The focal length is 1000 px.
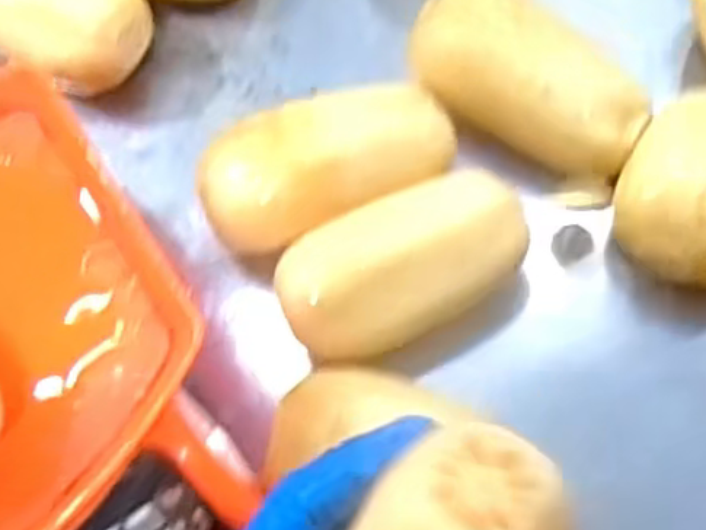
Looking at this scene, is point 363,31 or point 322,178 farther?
point 363,31

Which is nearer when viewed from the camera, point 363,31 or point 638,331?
point 638,331

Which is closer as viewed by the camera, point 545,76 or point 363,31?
point 545,76

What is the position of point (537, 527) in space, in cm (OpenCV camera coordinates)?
(4.4, 6.3, 23.8)

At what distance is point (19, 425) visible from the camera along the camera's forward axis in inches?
18.52

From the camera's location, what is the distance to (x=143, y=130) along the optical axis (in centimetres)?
65.4

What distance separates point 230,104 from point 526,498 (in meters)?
0.461

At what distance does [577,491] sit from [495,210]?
170 millimetres

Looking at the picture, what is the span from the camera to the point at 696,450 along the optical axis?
55.4cm

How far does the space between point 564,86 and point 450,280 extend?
0.129m

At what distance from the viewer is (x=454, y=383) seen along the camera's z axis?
1.944 feet

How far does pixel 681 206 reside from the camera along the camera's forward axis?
514mm

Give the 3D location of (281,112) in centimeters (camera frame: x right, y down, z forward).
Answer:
(-3.8, -8.5, 56.2)

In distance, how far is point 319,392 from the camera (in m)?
0.538

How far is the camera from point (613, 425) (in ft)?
1.887

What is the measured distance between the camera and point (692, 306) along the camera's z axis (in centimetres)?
56.7

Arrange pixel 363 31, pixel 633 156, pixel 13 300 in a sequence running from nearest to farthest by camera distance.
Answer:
pixel 13 300 → pixel 633 156 → pixel 363 31

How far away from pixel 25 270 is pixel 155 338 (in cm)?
7.5

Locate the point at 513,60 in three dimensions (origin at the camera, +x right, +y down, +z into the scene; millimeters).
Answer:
(92, -117, 563)

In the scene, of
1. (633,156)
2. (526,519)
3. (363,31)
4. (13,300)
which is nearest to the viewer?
(526,519)

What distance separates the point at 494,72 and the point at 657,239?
0.133 m

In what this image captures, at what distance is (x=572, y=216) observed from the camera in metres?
0.600

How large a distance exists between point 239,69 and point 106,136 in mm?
94
